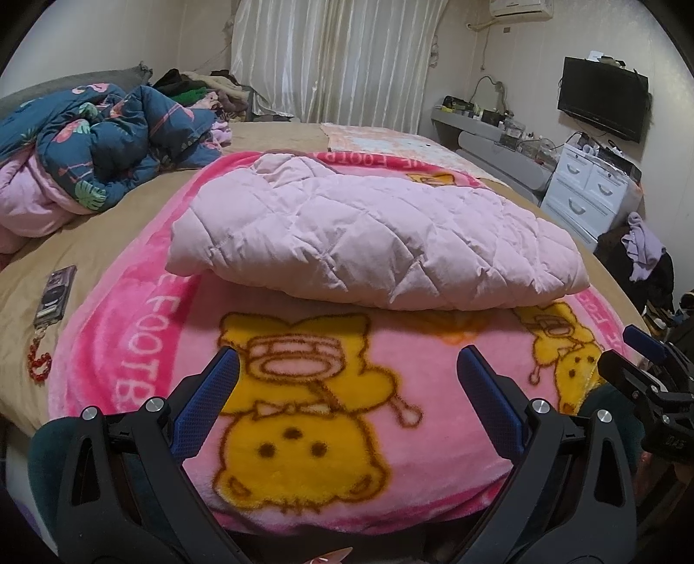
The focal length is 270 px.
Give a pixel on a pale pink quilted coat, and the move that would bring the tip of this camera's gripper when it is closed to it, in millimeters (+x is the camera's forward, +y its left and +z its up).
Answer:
(369, 243), offset (133, -23, 68)

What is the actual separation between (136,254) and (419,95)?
3068 mm

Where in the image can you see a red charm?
(33, 369)

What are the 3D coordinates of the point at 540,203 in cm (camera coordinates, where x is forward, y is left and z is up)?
(140.9, -130.8, 49.6)

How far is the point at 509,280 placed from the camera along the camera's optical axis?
0.919ft

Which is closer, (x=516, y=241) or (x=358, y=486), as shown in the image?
(x=358, y=486)

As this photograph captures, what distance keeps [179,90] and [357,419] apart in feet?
7.592

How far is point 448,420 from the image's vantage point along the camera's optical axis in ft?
0.720

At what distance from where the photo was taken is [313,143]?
1058 millimetres

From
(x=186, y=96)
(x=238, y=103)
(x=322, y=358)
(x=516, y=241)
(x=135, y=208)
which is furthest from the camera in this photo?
(x=238, y=103)

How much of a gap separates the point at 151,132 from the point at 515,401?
3.223 ft

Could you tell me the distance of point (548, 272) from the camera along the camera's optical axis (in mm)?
297

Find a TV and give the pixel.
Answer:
(603, 104)

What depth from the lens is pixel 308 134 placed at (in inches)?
48.52

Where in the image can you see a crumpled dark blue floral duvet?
(100,148)

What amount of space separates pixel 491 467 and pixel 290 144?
3.849 feet

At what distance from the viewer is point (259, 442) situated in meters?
0.189

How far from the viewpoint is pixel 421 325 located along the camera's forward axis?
1.010ft

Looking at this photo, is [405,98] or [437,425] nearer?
[437,425]

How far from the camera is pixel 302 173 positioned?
0.399 m

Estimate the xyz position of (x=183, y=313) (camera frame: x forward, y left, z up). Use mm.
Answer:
(272, 193, -44)

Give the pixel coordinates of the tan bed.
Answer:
(26, 278)
